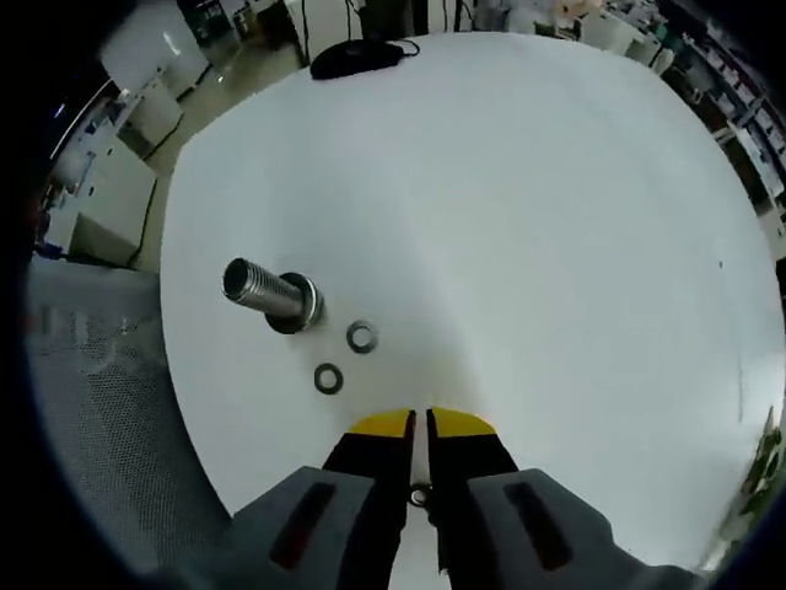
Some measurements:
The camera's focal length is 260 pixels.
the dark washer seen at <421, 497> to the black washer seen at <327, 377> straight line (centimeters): 9
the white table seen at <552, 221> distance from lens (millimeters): 161
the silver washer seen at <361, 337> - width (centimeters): 2
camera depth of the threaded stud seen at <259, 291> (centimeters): 10
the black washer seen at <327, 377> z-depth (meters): 0.14
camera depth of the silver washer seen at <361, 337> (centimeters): 15
